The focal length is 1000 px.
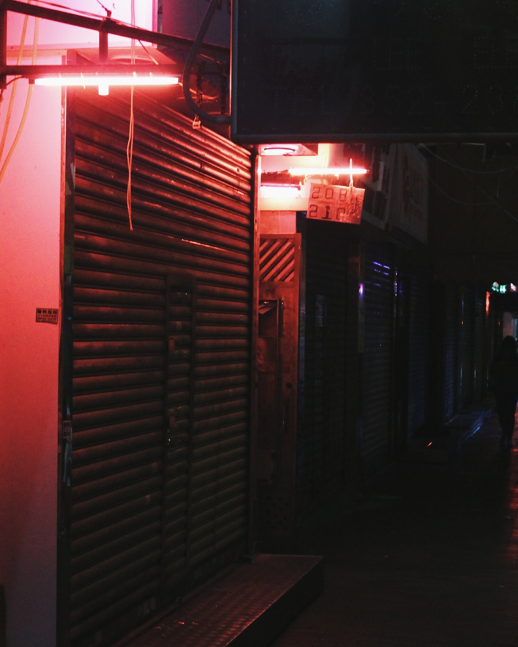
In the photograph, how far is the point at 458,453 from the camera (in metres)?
18.2

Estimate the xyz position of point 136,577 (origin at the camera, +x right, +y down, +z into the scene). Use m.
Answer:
(-0.79, 1.64, 6.48)

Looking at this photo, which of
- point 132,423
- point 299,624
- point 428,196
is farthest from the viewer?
point 428,196

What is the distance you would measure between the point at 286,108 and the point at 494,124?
2.83ft

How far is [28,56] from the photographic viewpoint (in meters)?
5.57

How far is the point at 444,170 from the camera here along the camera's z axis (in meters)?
17.9

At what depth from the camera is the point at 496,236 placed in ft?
55.7

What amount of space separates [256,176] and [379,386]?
22.7ft

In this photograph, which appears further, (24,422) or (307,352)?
(307,352)

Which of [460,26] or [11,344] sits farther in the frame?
[11,344]

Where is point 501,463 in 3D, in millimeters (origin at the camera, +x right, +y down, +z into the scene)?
(4093, 2368, 16956)

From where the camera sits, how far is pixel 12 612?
17.9 ft

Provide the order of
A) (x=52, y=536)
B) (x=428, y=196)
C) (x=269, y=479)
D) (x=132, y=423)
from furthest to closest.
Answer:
(x=428, y=196), (x=269, y=479), (x=132, y=423), (x=52, y=536)

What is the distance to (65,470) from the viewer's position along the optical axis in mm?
5459

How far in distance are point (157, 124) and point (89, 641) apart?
3.34 metres

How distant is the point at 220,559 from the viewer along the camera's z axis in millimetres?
8176

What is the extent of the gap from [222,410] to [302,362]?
1982 millimetres

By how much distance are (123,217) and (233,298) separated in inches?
98.9

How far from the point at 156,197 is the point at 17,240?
5.04 feet

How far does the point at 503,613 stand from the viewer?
815 centimetres

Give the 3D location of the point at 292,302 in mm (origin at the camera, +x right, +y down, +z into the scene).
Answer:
(329, -203, 9863)

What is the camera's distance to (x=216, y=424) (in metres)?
8.10

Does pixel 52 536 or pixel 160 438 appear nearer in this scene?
pixel 52 536
